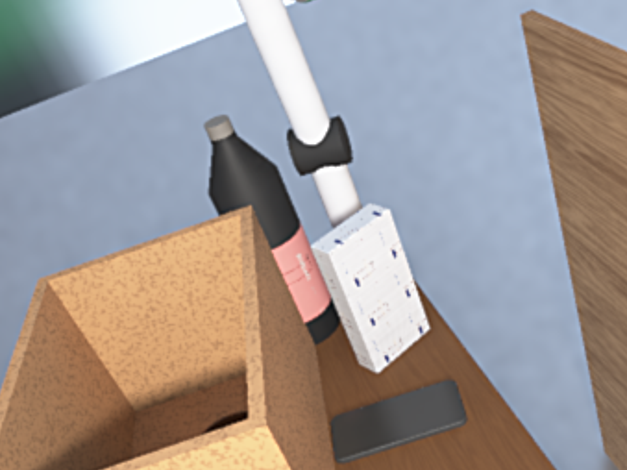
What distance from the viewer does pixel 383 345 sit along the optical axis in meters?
0.981

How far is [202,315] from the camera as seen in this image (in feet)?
3.355

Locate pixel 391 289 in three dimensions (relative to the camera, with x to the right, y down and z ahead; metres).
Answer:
(0.092, 0.065, 0.967)

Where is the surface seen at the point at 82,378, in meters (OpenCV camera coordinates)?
(-0.263, 0.166, 0.968)

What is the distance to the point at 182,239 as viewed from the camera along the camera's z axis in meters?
0.970

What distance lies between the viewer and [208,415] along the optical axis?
3.374 ft

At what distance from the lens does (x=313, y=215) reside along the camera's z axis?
9.726 feet

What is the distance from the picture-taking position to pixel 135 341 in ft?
3.386

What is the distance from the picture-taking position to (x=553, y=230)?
2387mm

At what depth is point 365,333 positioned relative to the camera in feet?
3.145

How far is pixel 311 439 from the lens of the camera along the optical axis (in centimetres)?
80.7
